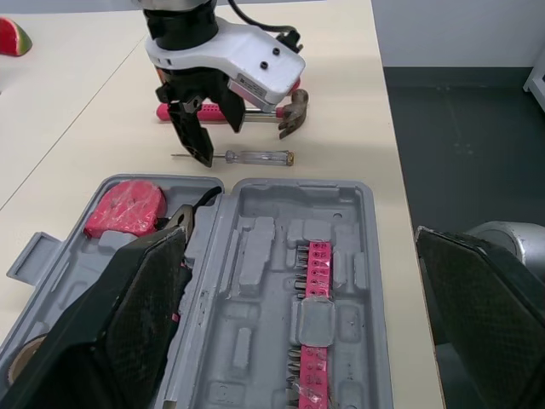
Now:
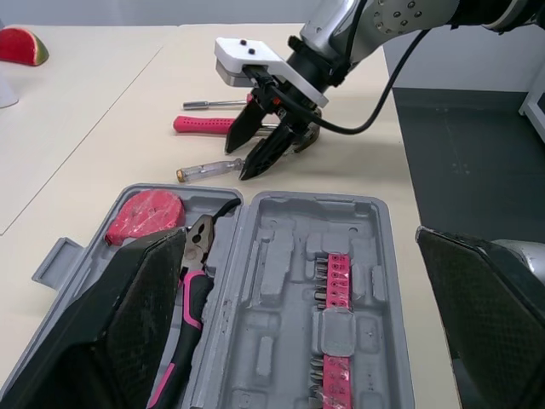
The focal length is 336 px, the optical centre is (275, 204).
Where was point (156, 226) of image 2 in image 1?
[134, 217]
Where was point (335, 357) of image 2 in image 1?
[312, 347]
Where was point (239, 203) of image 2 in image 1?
[220, 191]
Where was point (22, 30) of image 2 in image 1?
[3, 19]
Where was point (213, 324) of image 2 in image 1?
[189, 316]
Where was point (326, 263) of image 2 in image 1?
[307, 251]
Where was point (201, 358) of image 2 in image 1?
[176, 351]
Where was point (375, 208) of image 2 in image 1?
[359, 193]
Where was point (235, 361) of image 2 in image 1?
[212, 353]
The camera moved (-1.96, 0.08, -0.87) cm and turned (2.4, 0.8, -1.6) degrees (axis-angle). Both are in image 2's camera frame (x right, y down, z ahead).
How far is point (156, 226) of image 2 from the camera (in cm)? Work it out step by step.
In image 1: (134, 217)
Lens distortion: small
Without the rotation = (134, 217) rotated by (-2.4, -0.8, 1.6) degrees = (128, 227)
Parallax in x = 128 − 156 = -28 px
Pixels from centre = 128 − 275 = -147 px
Depth = (focal length × move right − pixels from centre × move ahead) / parallax = (336 × (-1.96) − (-147) × (-0.87)) / (-28) = (-658.56 − 127.89) / (-28) = -786.45 / (-28) = 28.1 cm
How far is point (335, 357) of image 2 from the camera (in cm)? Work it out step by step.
In image 1: (312, 347)
Lens distortion: small
Without the rotation = (312, 347) rotated by (-2.4, -0.8, 1.6) degrees = (304, 365)
Parallax in x = 304 − 335 = -31 px
Pixels from centre = 304 − 275 = 29 px
Depth = (focal length × move right − pixels from centre × move ahead) / parallax = (336 × (-1.96) − 29 × (-0.87)) / (-31) = (-658.56 − (-25.23)) / (-31) = -633.33 / (-31) = 20.4 cm
